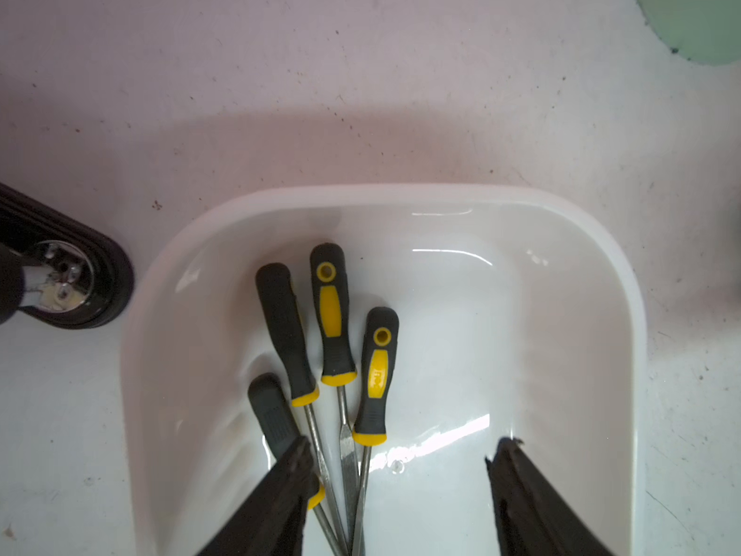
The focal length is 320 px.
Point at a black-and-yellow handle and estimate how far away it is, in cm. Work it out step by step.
Position in the image: (328, 261)
Opposite edges: (325, 243), (339, 385)
Size in pixels = √((339 − 325)² + (385 − 243)²) = 143 px
Real size ≈ 6.3 cm
Depth = focal length × real size ÷ size in pixels = 320 × 6.3 ÷ 143 = 14.1 cm
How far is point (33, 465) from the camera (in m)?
0.15
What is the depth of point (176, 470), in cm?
10.5
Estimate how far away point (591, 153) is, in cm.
17.1
